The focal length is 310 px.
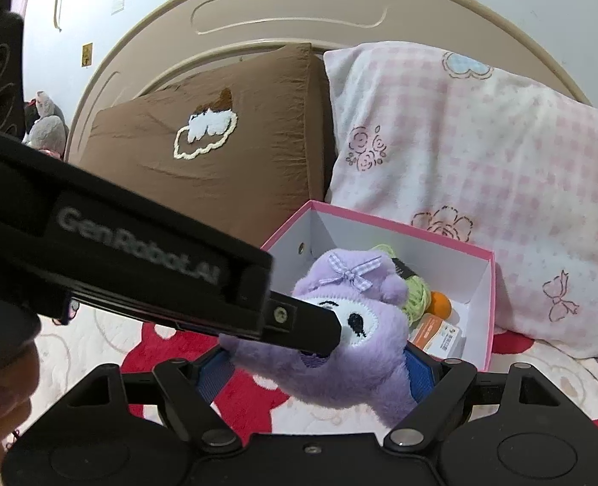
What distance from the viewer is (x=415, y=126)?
0.410 metres

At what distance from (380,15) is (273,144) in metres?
0.296

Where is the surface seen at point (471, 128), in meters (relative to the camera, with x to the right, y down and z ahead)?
(0.237, -0.166, 0.377)

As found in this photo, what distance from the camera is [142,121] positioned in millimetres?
608

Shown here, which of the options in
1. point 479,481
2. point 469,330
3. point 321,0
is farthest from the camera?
point 321,0

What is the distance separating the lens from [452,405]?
0.209 ft

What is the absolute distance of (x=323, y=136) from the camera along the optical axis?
524mm

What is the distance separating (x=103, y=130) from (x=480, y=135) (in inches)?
31.71

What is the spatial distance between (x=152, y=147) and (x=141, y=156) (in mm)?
29

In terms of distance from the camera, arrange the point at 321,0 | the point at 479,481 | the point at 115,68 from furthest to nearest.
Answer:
the point at 115,68, the point at 321,0, the point at 479,481

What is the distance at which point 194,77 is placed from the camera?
1.881 ft

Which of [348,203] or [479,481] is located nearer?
[479,481]

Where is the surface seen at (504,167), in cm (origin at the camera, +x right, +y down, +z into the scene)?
(28.3, -11.3, 36.8)

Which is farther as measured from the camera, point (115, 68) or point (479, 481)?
point (115, 68)

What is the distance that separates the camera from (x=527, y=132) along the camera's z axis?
33.8 cm

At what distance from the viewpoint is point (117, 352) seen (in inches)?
14.96

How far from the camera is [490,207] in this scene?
0.392m

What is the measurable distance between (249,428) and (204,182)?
392mm

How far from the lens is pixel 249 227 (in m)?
0.528

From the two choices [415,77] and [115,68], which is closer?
[415,77]

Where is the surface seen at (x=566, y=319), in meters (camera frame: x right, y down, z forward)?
(0.391, 0.100, 0.332)

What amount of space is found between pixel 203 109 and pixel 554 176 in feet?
1.908
